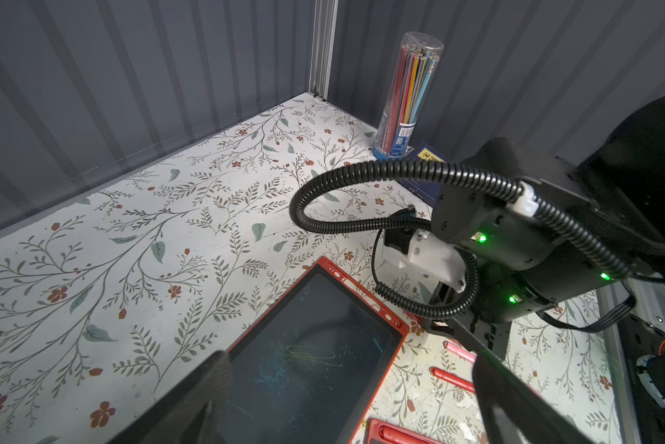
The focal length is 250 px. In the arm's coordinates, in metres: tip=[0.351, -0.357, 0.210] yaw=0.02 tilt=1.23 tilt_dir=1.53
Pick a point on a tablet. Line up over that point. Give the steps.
Tablet: pixel (311, 359)
Going straight down, the gripper lands at: (315, 427)
Offset right in the image ~ -0.010 m
Offset up in the image ~ 0.054 m
Image right, in the arm's axes = (cos(yaw), sin(yaw)) = (cos(0.02), sin(0.02)) = (1.000, 0.020)
Image up, in the arm's axes = (-sin(yaw), cos(yaw)) = (-0.020, 1.000)
Move = offset right * image right + offset up * image up = -0.010 * (1.000, 0.020) + 0.054 * (-0.020, 1.000) = (-0.011, 0.054) m
Goal = tip + move = (0.351, -0.357) + (-0.011, 0.054) = (0.340, -0.303) m
Length of the move = sqrt((-0.011)**2 + 0.054**2) = 0.055 m
Lined up before the move (within 0.02 m)? 0.055 >= 0.02, so no
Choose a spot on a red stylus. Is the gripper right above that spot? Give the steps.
Red stylus: pixel (437, 372)
Going straight down, the gripper lands at: (315, 427)
Offset right in the image ~ 0.133 m
Offset up in the image ~ 0.049 m
Image right, in the arm's axes = (cos(yaw), sin(yaw)) = (cos(0.02), sin(0.02)) = (1.000, 0.020)
Image up, in the arm's axes = (-sin(yaw), cos(yaw)) = (-0.020, 1.000)
Move = offset right * image right + offset up * image up = 0.133 * (1.000, 0.020) + 0.049 * (-0.020, 1.000) = (0.132, 0.052) m
Goal = tip + move = (0.351, -0.357) + (0.132, 0.052) = (0.483, -0.305) m
Length of the move = sqrt(0.132**2 + 0.052**2) = 0.142 m
Lined up (within 0.02 m)? 0.142 >= 0.02, so no
